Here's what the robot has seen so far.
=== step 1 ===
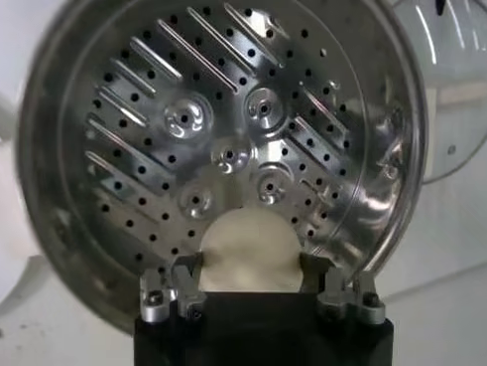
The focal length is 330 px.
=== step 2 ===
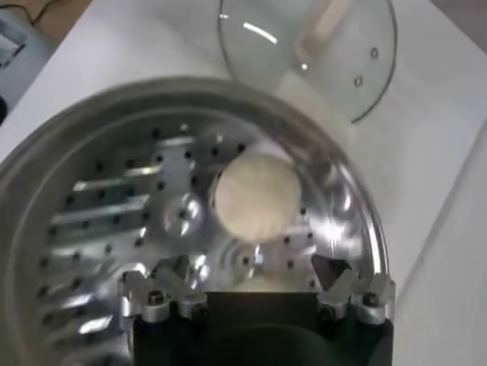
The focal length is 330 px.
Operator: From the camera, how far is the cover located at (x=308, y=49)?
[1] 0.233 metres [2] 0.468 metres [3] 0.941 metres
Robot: 2
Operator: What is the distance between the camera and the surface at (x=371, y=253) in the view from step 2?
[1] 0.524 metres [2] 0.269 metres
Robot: 2
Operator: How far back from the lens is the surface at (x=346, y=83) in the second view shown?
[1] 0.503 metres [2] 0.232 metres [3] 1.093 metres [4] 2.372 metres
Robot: 1
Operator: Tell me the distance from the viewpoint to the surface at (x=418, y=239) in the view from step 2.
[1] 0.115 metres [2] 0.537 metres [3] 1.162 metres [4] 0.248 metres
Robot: 2
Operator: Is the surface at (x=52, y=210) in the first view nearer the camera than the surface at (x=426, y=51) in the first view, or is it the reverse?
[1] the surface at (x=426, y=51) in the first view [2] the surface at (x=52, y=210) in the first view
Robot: 2
